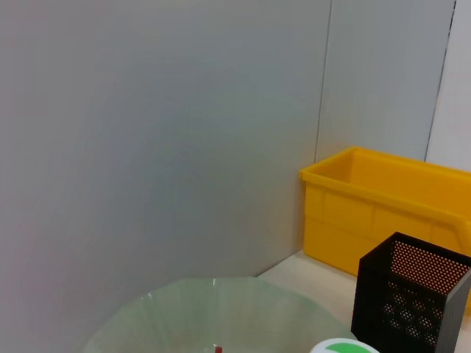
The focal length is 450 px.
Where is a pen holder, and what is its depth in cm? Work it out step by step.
Pixel: (408, 295)
Edge pixels: (356, 284), (465, 310)
Size in the image = √((465 - 356)² + (310 - 284)²) = 112 px
Real size ≈ 9.4 cm
Depth = focal length × real size / size in the image = 450 × 9.4 / 112 = 37.8 cm
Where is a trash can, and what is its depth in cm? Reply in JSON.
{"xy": [383, 213], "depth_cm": 48.5}
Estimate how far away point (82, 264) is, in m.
0.353
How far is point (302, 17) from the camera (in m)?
0.465
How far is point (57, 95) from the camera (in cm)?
30.2
